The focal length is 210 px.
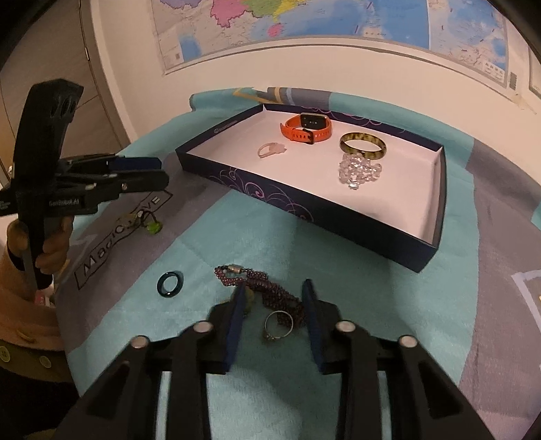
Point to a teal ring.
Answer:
(170, 283)

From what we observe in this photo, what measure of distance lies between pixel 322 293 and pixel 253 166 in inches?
6.62

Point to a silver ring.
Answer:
(278,324)

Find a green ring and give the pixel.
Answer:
(151, 224)

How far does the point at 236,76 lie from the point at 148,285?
1.619 feet

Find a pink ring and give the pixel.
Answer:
(271,149)

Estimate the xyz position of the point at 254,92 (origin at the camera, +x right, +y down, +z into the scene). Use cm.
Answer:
(-3.6, -28.6, 41.0)

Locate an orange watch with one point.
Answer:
(307,129)

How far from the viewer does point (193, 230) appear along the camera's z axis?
7.43 inches

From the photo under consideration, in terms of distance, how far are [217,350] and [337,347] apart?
4.5 centimetres

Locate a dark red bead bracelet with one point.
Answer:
(267,288)

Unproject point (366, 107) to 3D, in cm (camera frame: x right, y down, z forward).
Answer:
(15.7, -18.9, 28.9)

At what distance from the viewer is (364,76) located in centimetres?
26.9

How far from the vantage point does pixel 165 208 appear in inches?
8.66

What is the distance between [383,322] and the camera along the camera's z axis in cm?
10.8

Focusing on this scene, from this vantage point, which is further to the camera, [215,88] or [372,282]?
[215,88]

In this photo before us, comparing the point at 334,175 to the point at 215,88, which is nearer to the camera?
the point at 334,175

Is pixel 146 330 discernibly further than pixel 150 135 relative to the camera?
No

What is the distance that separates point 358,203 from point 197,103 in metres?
0.57

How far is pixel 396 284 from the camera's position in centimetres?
12.4

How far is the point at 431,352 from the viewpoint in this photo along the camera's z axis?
0.09 meters

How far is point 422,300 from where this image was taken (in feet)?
0.37

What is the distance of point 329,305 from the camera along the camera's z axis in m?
0.09
